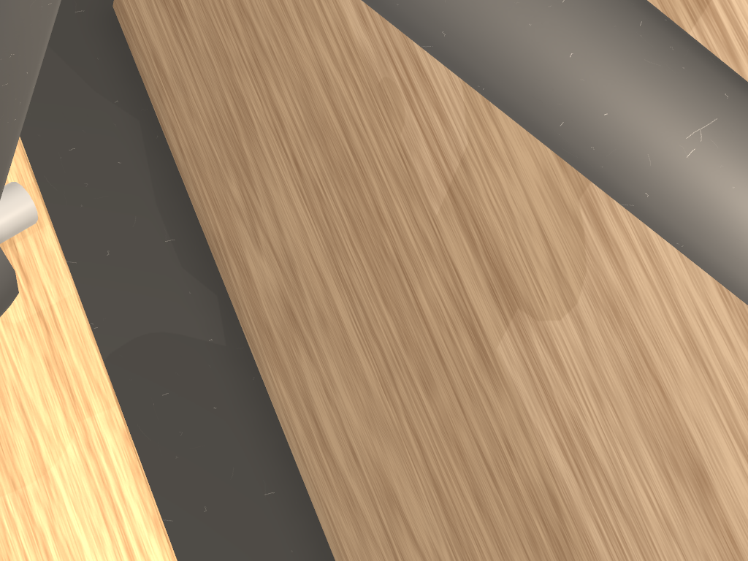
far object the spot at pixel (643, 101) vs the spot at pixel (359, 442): the spot at pixel (359, 442)
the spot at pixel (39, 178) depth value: 2.13 metres
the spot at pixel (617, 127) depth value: 0.77 metres
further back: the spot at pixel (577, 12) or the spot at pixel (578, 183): the spot at pixel (578, 183)
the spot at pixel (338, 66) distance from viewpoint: 1.74 metres
